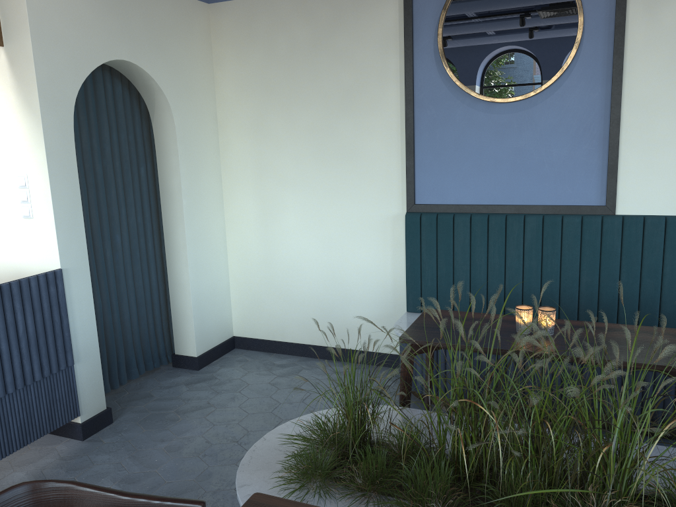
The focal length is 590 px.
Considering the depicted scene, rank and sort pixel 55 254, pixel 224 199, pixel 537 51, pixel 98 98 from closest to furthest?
pixel 55 254
pixel 537 51
pixel 98 98
pixel 224 199

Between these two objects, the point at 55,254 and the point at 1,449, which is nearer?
the point at 1,449

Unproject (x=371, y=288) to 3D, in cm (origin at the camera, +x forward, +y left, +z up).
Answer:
(426, -25, -26)

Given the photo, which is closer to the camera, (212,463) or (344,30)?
(212,463)

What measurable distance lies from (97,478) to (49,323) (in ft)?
2.79

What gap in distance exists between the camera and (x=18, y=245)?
331 centimetres

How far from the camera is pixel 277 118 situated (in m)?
4.30

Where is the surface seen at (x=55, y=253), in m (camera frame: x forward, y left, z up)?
(3.21, 1.55, 0.00)

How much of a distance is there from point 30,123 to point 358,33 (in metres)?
2.11

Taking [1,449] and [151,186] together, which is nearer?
[1,449]

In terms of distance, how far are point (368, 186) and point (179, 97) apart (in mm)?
1458

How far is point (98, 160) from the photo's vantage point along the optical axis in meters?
3.83

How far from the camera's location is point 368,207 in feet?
13.6

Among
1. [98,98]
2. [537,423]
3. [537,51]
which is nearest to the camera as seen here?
[537,423]

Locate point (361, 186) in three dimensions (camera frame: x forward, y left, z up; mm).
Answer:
(4138, -166, 474)

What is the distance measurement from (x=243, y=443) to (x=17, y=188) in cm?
189

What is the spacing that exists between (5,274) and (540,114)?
3326 mm

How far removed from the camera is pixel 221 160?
4.55 m

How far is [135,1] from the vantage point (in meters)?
3.65

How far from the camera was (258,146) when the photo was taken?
4403 millimetres

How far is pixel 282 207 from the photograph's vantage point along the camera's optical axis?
14.5ft

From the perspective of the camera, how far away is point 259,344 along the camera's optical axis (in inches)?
186

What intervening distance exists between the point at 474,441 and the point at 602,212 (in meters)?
2.21
